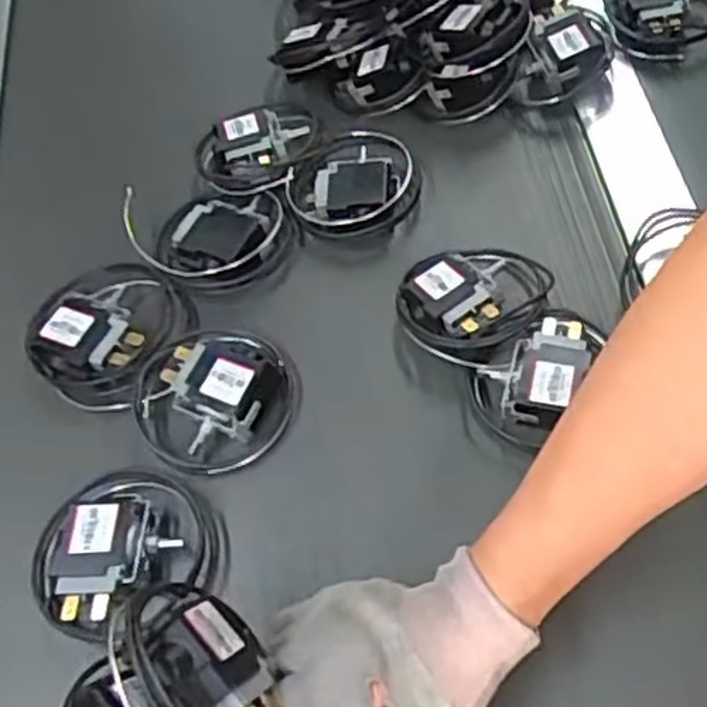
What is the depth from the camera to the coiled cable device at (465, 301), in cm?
47.5
